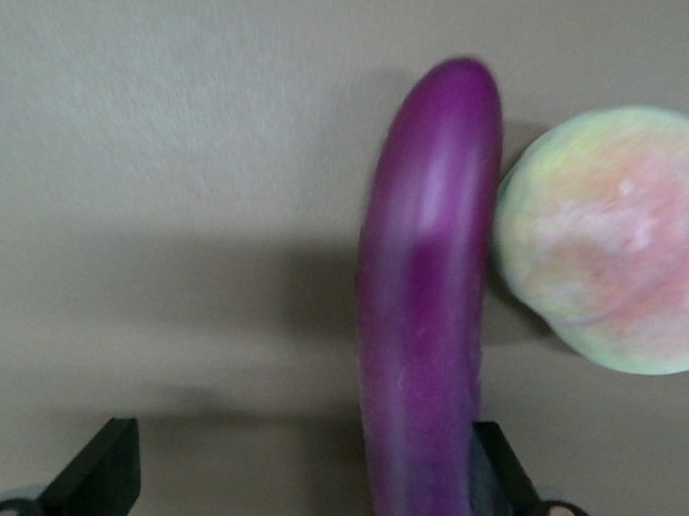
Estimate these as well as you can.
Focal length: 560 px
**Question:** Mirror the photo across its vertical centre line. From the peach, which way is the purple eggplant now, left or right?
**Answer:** right

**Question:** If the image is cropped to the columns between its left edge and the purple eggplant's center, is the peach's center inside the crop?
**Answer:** no

